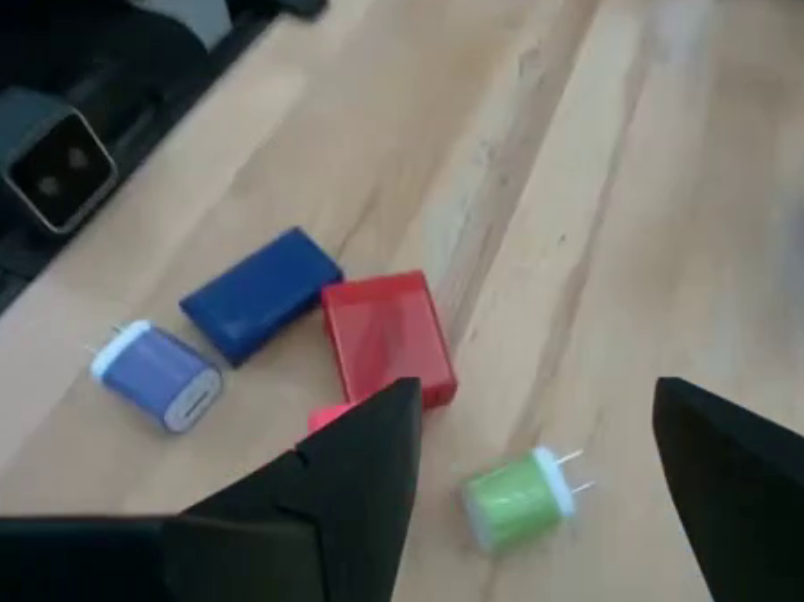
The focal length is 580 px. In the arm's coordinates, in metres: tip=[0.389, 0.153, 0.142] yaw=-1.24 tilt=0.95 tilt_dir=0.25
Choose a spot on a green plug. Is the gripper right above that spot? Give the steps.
Green plug: pixel (520, 495)
Where the gripper would land: (468, 545)
Error right in the picture ≈ 0.016 m
Error up in the picture ≈ 0.012 m
Picture right, in the arm's axes = (cos(yaw), sin(yaw)) = (cos(-1.24), sin(-1.24)) = (0.325, -0.946)
Picture up, in the arm's axes = (-sin(yaw), cos(yaw)) = (0.946, 0.325)
Move = error right * picture right + error up * picture up = 0.016 * (0.325, -0.946) + 0.012 * (0.946, 0.325) = (0.017, -0.011) m
Target = tip + move = (0.389, 0.153) + (0.017, -0.011) = (0.406, 0.142) m
Length of the move = sqrt(0.017^2 + (-0.011)^2) = 0.02025 m
Lined up (within 0.02 m)? 0.02025 >= 0.02, so no
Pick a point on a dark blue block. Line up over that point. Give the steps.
Dark blue block: pixel (261, 297)
Where the gripper would land: (468, 545)
Error right in the picture ≈ -0.091 m
Error up in the picture ≈ 0.089 m
Picture right, in the arm's axes = (cos(yaw), sin(yaw)) = (cos(-1.24), sin(-1.24)) = (0.325, -0.946)
Picture up, in the arm's axes = (-sin(yaw), cos(yaw)) = (0.946, 0.325)
Move = error right * picture right + error up * picture up = -0.091 * (0.325, -0.946) + 0.089 * (0.946, 0.325) = (0.055, 0.115) m
Target = tip + move = (0.389, 0.153) + (0.055, 0.115) = (0.444, 0.268) m
Length of the move = sqrt(0.055^2 + 0.115^2) = 0.127 m
Lined up already (within 0.02 m)? 0.127 >= 0.02, so no
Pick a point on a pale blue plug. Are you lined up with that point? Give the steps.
Pale blue plug: pixel (161, 374)
Where the gripper would land: (468, 545)
Error right in the picture ≈ -0.117 m
Error up in the picture ≈ 0.048 m
Picture right, in the arm's axes = (cos(yaw), sin(yaw)) = (cos(-1.24), sin(-1.24)) = (0.325, -0.946)
Picture up, in the arm's axes = (-sin(yaw), cos(yaw)) = (0.946, 0.325)
Move = error right * picture right + error up * picture up = -0.117 * (0.325, -0.946) + 0.048 * (0.946, 0.325) = (0.007, 0.126) m
Target = tip + move = (0.389, 0.153) + (0.007, 0.126) = (0.396, 0.279) m
Length of the move = sqrt(0.007^2 + 0.126^2) = 0.126 m
Lined up (within 0.02 m)? 0.126 >= 0.02, so no
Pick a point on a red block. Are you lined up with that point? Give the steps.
Red block: pixel (385, 340)
Where the gripper would land: (468, 545)
Error right in the picture ≈ -0.039 m
Error up in the picture ≈ 0.069 m
Picture right, in the arm's axes = (cos(yaw), sin(yaw)) = (cos(-1.24), sin(-1.24)) = (0.325, -0.946)
Picture up, in the arm's axes = (-sin(yaw), cos(yaw)) = (0.946, 0.325)
Move = error right * picture right + error up * picture up = -0.039 * (0.325, -0.946) + 0.069 * (0.946, 0.325) = (0.053, 0.059) m
Target = tip + move = (0.389, 0.153) + (0.053, 0.059) = (0.442, 0.212) m
Length of the move = sqrt(0.053^2 + 0.059^2) = 0.079 m
Lined up (within 0.02 m)? 0.079 >= 0.02, so no
